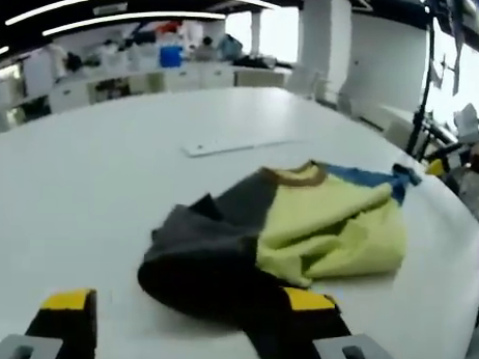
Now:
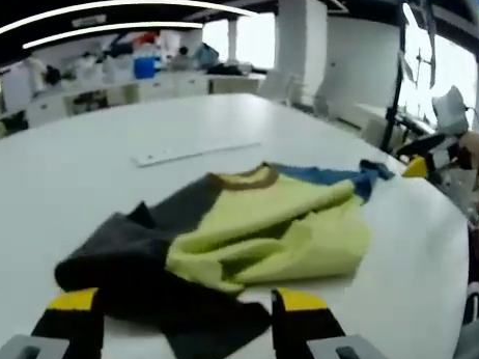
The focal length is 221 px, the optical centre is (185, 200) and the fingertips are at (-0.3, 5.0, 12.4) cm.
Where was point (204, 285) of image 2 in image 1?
[288, 281]
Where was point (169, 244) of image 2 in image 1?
[256, 241]
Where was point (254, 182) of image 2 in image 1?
[305, 179]
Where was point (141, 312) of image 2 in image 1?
[223, 310]
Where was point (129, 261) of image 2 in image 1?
[223, 259]
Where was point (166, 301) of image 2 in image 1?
[251, 297]
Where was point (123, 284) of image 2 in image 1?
[210, 282]
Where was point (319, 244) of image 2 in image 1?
[374, 242]
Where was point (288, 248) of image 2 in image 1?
[346, 245]
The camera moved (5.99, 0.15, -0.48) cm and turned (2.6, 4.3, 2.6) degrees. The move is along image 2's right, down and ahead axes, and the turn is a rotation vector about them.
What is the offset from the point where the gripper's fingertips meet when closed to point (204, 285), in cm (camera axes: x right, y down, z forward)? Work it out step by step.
In image 1: (288, 281)
Lens distortion: too large to triangulate
Depth ≈ 16.8 cm
Right of the camera ≈ 1.5 cm
Down from the camera ≈ 6.8 cm
Offset = (right, down, depth) - fingertips = (1.5, 6.8, 16.8) - (-0.3, 5.0, 12.4) = (1.8, 1.8, 4.4) cm
Between the fingers? no
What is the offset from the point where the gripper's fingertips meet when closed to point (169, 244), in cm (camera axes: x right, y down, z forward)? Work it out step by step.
In image 1: (256, 241)
Lens distortion: small
With the camera's turn undone = (256, 241) rotated by (-2.6, -4.3, -2.6) degrees = (241, 248)
Shift in x = 241 - 169 = 72 px
Pixels from centre = 241 - 185 = 56 px
Depth = (focal length * move right - pixels from centre * move ahead) / shift = (221 * 5.99 - 56 * (-0.48)) / 72 = (1323.79 - (-26.88)) / 72 = 1350.67 / 72 = 18.8 cm
Right of the camera = (x - centre x) * depth / focal length = (169 - 185) * 18.8 / 221 = -1.4 cm
Down from the camera = (y - centre y) * depth / focal length = (244 - 200) * 18.8 / 221 = 3.7 cm
Offset = (right, down, depth) - fingertips = (-1.4, 3.7, 18.8) - (-0.3, 5.0, 12.4) = (-1.1, -1.3, 6.4) cm
Between the fingers? no
